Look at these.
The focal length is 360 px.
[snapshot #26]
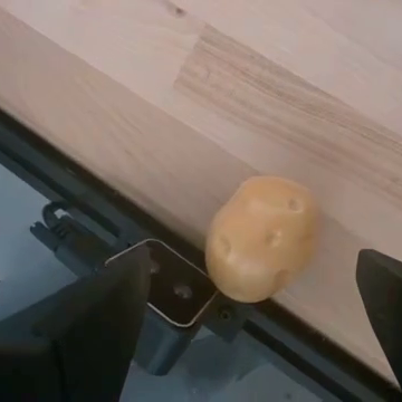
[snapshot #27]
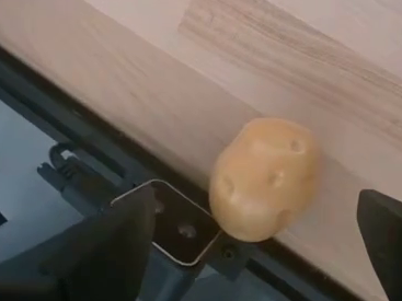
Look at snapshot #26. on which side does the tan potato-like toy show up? Right
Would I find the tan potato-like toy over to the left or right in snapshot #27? Right
